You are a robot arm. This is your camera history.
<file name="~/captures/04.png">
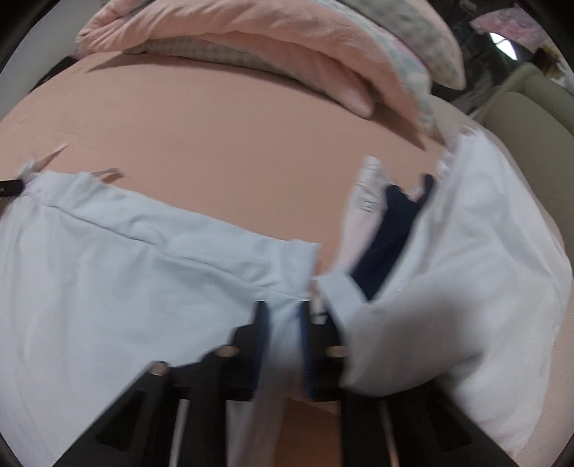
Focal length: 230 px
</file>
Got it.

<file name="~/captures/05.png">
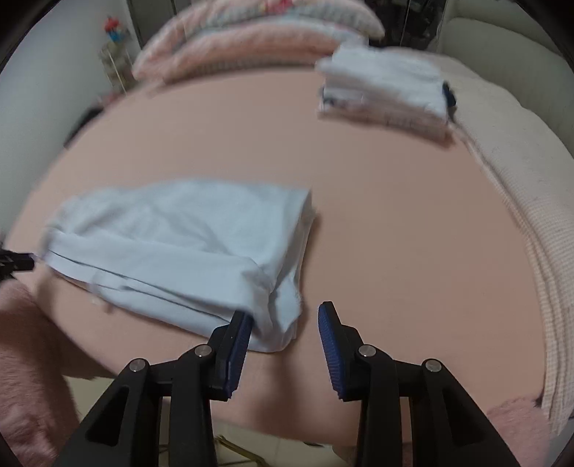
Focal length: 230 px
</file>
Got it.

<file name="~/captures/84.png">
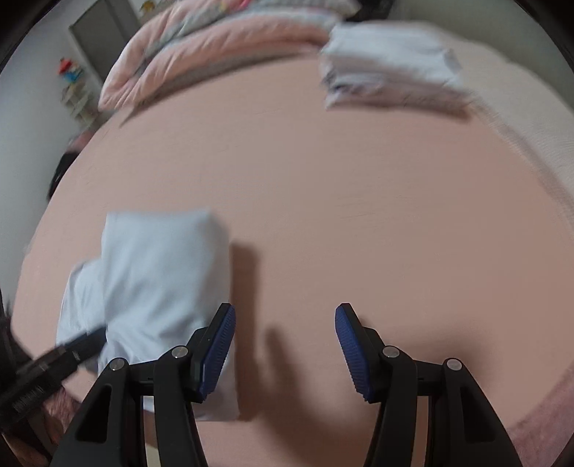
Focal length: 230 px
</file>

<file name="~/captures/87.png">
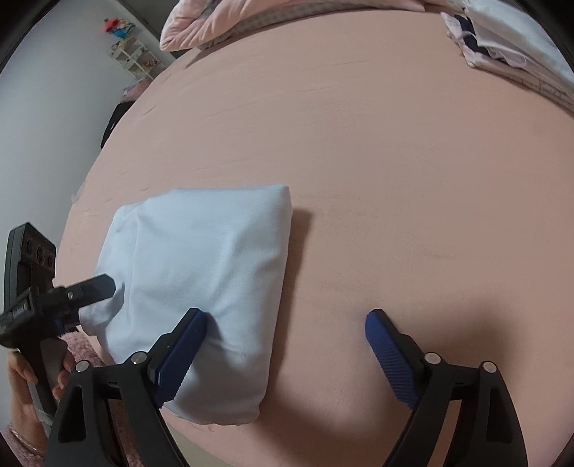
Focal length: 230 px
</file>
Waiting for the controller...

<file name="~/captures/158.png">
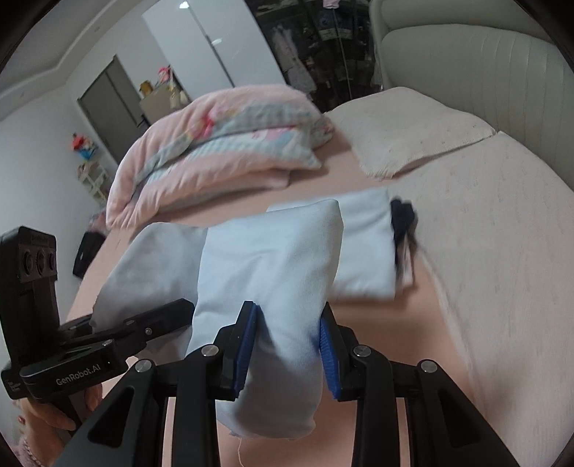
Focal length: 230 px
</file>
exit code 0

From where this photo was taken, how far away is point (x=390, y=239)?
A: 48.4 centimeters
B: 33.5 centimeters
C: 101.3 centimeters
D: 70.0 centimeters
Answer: B: 33.5 centimeters
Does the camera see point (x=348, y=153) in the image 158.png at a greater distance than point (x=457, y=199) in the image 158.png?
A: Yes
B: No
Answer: A: Yes
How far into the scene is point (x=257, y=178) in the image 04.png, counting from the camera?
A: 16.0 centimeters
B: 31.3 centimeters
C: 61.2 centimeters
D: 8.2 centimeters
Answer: A: 16.0 centimeters
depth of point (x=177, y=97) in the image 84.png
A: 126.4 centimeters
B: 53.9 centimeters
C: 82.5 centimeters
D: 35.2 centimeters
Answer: B: 53.9 centimeters
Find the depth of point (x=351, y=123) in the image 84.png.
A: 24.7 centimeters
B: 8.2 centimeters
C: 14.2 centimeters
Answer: A: 24.7 centimeters
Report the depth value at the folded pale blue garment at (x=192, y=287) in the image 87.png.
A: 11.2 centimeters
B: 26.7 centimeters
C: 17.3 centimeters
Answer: A: 11.2 centimeters
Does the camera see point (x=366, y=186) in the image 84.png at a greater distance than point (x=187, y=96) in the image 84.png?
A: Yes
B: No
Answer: B: No
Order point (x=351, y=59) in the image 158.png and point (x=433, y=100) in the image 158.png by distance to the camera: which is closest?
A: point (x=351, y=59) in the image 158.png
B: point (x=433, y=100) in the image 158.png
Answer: B: point (x=433, y=100) in the image 158.png
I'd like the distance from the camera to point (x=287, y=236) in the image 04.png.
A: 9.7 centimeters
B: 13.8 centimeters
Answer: B: 13.8 centimeters
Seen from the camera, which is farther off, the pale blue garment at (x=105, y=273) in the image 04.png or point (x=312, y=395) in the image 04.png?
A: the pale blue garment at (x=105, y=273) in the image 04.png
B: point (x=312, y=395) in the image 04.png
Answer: A: the pale blue garment at (x=105, y=273) in the image 04.png
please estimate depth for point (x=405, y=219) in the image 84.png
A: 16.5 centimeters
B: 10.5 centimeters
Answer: A: 16.5 centimeters
